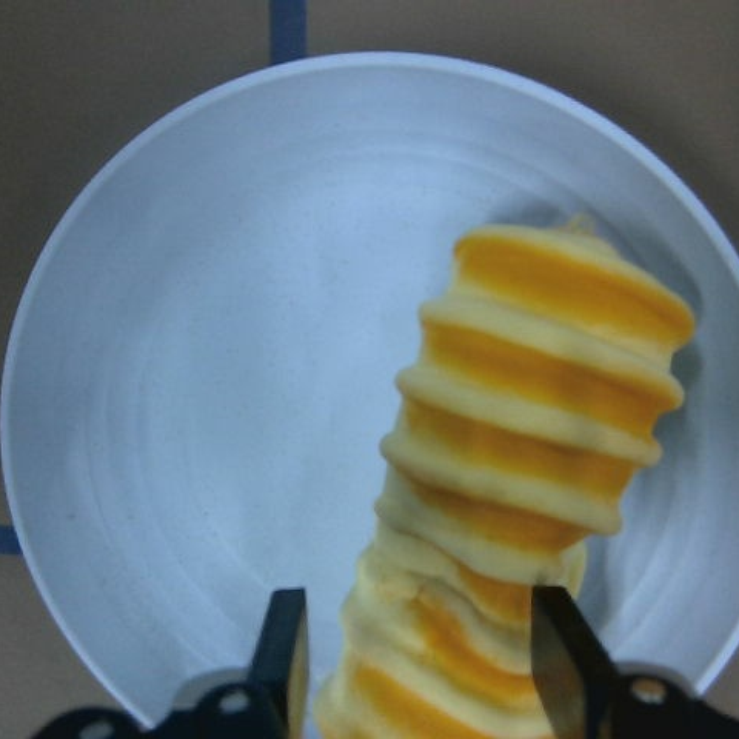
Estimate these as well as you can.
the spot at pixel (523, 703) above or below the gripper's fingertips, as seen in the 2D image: below
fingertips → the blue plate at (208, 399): 9.0 centimeters
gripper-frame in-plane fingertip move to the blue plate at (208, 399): 5.8 centimeters to the left and 4.3 centimeters up
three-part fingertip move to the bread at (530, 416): 2.3 centimeters to the right, 4.8 centimeters up and 0.2 centimeters back
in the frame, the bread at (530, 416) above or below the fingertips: above
